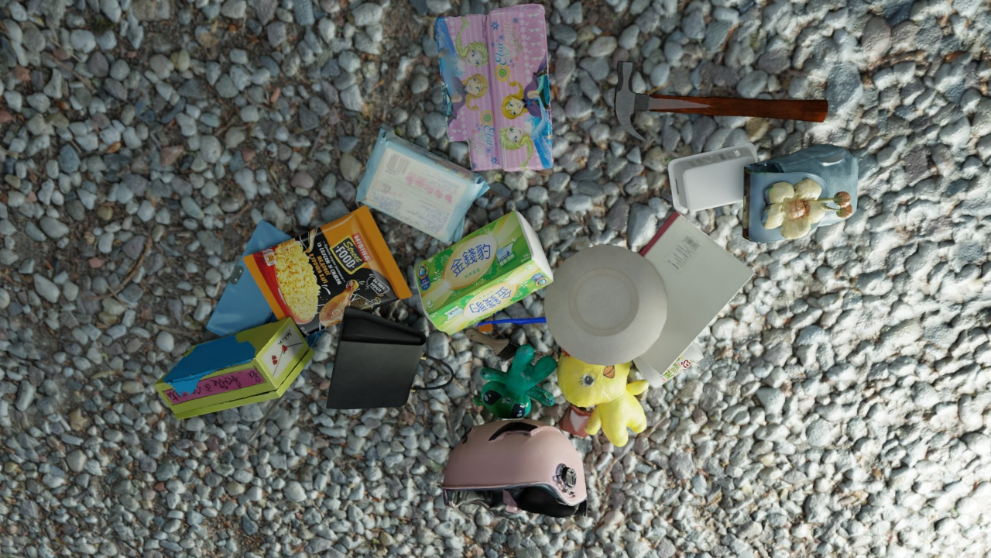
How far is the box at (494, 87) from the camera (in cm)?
103.1
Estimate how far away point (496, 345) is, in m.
1.154
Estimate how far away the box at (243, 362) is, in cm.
113.3
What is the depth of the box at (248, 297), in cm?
116.9
